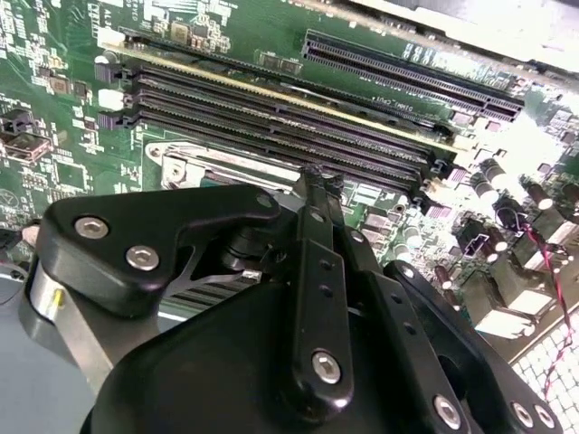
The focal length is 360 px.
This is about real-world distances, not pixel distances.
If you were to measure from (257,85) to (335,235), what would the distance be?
59 mm

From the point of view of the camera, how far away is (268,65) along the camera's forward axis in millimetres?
148

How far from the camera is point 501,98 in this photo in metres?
0.138

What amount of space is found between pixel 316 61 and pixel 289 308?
0.098 meters

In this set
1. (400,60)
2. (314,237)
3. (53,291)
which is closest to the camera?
(53,291)

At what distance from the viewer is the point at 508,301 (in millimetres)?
180

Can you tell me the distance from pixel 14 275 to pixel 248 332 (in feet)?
0.781

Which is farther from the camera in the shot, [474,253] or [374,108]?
[474,253]

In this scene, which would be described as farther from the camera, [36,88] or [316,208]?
[36,88]

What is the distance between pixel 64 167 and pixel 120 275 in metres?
0.154

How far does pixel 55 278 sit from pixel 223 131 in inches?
4.24

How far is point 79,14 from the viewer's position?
0.143 m

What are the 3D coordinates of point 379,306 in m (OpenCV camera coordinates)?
(0.022, 0.022, 0.087)

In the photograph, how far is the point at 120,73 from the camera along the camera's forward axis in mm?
142

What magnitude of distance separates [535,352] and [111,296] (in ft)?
0.667

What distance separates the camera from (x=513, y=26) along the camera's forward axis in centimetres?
7.3

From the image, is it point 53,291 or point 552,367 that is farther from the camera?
point 552,367

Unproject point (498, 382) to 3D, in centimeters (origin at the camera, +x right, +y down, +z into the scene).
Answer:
(4.9, 3.9, 8.3)

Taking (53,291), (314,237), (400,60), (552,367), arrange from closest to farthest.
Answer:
(53,291) → (314,237) → (400,60) → (552,367)

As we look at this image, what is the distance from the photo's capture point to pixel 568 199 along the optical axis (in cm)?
16.6

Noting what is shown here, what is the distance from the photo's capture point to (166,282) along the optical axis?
0.071 m

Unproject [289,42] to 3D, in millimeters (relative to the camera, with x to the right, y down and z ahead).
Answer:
(1, -68, 142)

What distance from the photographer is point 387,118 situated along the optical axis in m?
0.142
